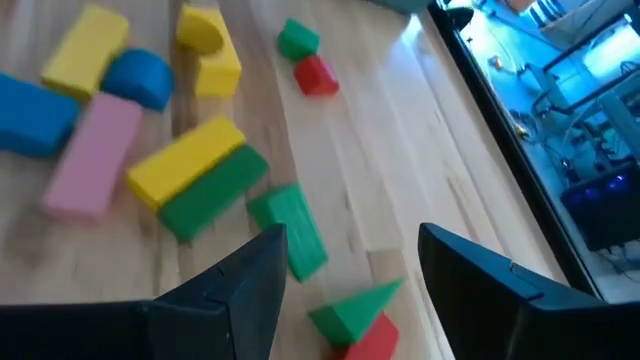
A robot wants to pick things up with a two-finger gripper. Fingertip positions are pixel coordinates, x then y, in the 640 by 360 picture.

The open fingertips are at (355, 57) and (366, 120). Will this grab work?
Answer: No

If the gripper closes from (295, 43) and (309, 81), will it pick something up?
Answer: No

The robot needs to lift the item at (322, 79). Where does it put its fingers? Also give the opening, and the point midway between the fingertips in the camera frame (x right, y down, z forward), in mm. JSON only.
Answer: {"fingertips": [[274, 27], [323, 100]], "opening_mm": 90, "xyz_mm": [-26, -111, 307]}

